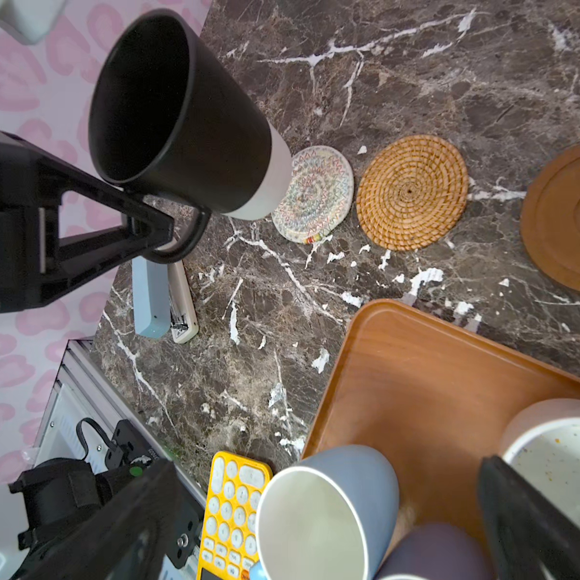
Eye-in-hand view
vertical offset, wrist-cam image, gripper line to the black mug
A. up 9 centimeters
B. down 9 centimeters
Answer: A
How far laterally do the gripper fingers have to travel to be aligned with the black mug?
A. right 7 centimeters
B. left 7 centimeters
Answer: B
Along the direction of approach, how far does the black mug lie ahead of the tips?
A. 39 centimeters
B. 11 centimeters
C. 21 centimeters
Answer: B
